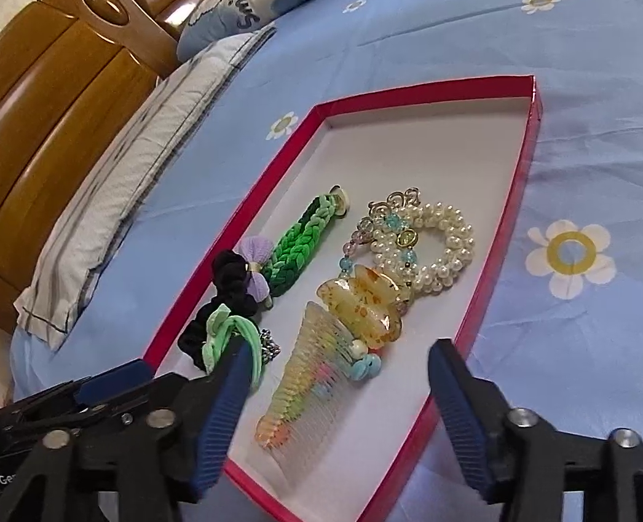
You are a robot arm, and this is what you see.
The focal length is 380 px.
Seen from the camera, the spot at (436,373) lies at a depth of 11.0 cm.
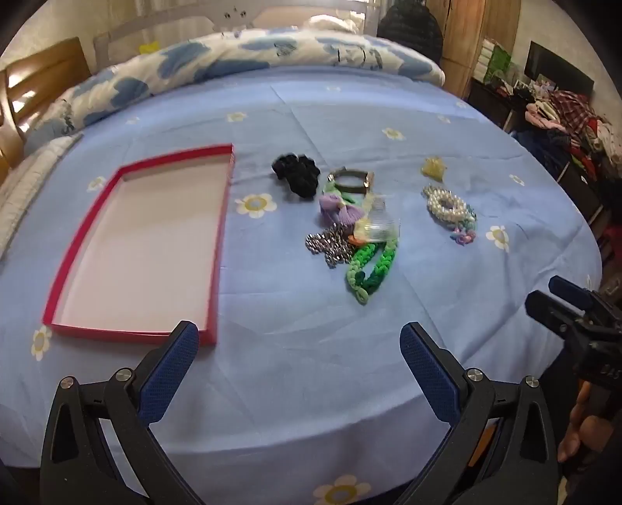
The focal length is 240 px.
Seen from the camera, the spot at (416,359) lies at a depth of 9.1 cm.
